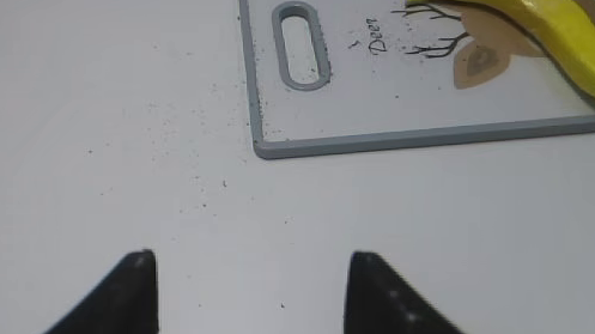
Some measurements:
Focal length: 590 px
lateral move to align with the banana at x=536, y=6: right 8.9 in
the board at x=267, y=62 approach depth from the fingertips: 14.5 in
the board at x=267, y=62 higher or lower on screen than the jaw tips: higher
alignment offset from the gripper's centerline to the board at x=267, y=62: right 0.7 in, down 1.4 in
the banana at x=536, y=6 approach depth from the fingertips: 14.4 in
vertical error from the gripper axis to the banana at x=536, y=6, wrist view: up 0.3 in
